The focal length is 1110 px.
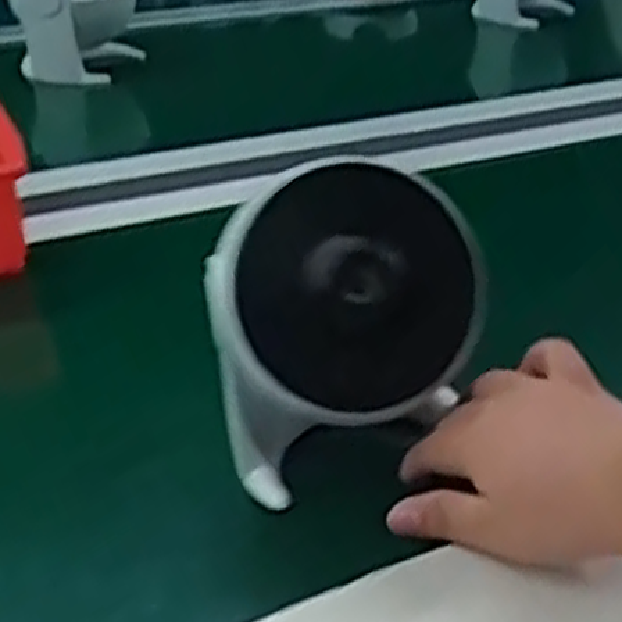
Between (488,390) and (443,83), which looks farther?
(443,83)

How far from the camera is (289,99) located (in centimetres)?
146.2

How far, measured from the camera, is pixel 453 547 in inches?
17.15

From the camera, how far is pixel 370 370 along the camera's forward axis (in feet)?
1.518

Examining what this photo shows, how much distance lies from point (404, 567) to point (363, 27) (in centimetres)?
107.4

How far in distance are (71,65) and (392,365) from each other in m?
0.693

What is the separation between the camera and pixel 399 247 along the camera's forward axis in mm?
465

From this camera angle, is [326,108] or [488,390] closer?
[488,390]

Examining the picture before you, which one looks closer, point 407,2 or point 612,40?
point 407,2

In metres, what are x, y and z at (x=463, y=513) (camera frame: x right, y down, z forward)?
(0.060, 0.080, 0.432)

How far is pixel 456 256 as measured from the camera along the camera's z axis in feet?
1.552

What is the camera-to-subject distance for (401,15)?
1.378m

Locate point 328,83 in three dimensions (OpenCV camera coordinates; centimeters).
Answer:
(2.3, -29.2, 144.5)

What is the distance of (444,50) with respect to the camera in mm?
1355

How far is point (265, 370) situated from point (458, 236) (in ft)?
0.334

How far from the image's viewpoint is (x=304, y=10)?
1439 mm

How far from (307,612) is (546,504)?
0.099 meters

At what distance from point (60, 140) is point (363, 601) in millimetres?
779

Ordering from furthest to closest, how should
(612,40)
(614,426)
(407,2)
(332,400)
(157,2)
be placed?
1. (612,40)
2. (157,2)
3. (407,2)
4. (332,400)
5. (614,426)

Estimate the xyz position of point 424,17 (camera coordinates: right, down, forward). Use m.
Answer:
(0.138, -0.357, 1.359)

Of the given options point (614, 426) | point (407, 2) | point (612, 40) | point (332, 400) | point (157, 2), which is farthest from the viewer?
point (612, 40)

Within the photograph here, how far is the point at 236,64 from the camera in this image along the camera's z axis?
1453mm

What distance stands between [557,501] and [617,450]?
3.0 centimetres
